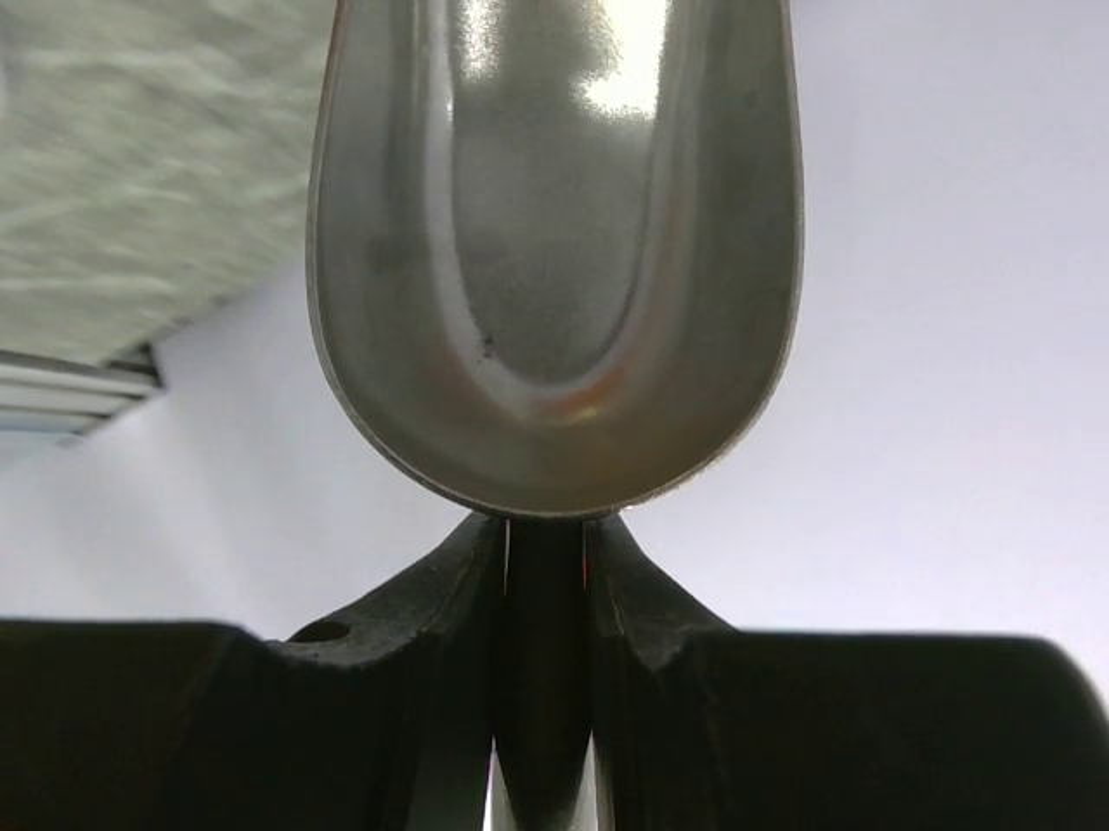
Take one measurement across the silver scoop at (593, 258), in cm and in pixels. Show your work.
Physical span ~ 8.0 cm
Edge pixels: (309, 258), (799, 258)
Span in pixels = 799 - 309 = 490 px
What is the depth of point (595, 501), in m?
0.114
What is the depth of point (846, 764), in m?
0.029
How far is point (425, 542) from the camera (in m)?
0.413
